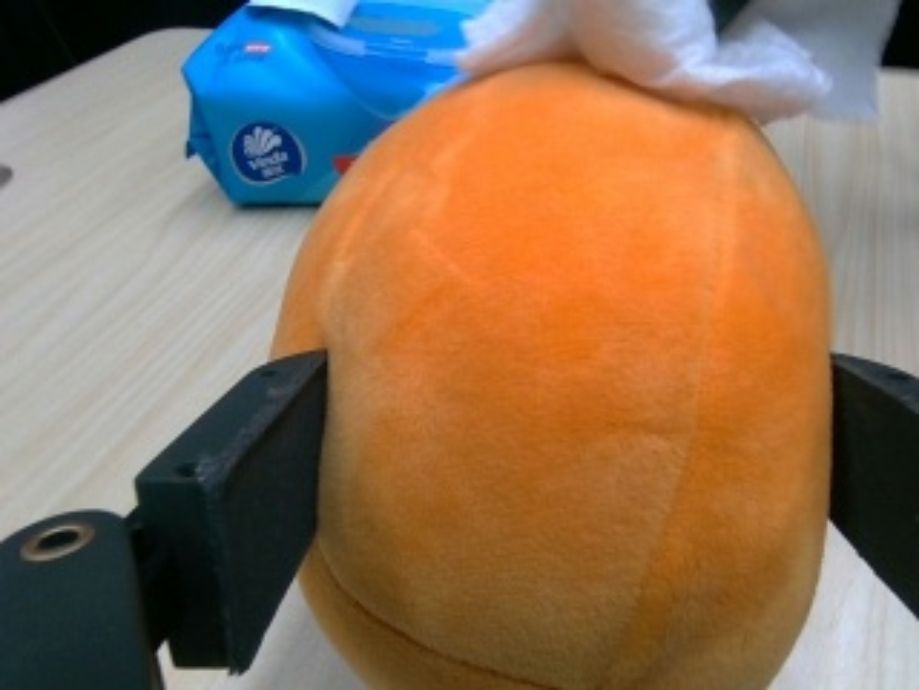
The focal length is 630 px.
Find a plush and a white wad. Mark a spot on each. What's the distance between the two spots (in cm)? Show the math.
Plush: at (570, 389), depth ≈ 6.6 cm
White wad: at (653, 50), depth ≈ 8.8 cm
Difference in the image plane ≈ 4.8 cm
Depth difference = 8.8 − 6.6 = 2.2 cm
Straight-line distance = √(difference in the image plane² + depth difference²) = √(4.8² + 2.2²) = 5.3 cm
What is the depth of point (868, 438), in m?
0.078
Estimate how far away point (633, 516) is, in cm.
6.5
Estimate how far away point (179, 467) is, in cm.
6.3
